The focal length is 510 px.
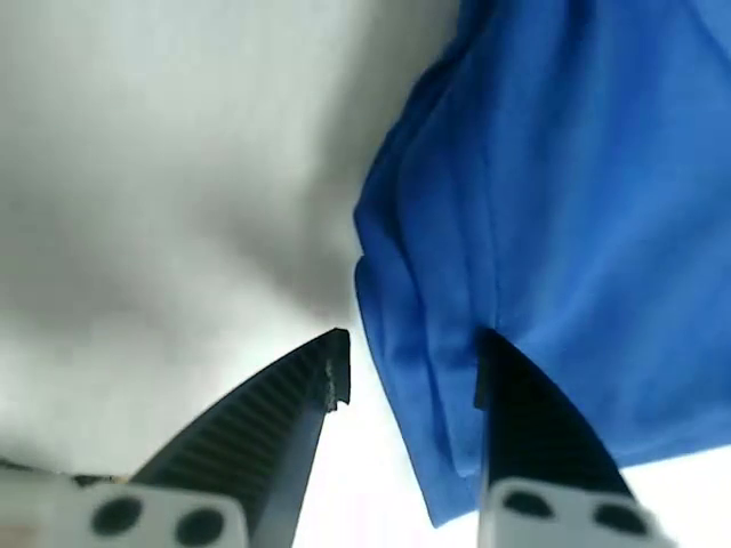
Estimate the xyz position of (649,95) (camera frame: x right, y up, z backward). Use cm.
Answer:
(5.9, 3.9, -11.3)

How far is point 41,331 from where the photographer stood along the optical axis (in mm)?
125

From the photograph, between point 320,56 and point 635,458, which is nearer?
point 320,56

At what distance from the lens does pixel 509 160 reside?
11.7 cm

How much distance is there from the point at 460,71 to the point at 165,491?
0.310ft

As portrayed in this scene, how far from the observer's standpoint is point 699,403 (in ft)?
0.458

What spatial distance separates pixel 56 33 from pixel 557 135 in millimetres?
106

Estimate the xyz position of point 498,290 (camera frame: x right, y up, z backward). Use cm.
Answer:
(3.0, -0.4, -12.6)

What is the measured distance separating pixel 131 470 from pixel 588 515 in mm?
120

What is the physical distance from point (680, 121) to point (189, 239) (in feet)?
0.373

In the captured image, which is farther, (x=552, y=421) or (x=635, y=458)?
(x=635, y=458)

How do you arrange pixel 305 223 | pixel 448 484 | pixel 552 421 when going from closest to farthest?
pixel 552 421, pixel 305 223, pixel 448 484

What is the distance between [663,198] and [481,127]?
0.047m

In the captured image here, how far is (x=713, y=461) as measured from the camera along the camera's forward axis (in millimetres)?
148

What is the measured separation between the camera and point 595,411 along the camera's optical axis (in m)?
0.140

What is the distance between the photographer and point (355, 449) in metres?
0.142

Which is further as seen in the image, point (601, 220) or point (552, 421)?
point (601, 220)

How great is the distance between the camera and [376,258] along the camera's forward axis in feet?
0.395

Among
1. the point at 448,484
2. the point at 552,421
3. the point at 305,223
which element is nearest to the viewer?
the point at 552,421

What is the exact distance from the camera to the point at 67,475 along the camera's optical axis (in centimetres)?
14.0

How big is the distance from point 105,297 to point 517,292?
9.9cm

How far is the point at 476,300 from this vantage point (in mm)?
126

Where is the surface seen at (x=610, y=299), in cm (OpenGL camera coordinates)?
(5.9, -0.6, -13.1)
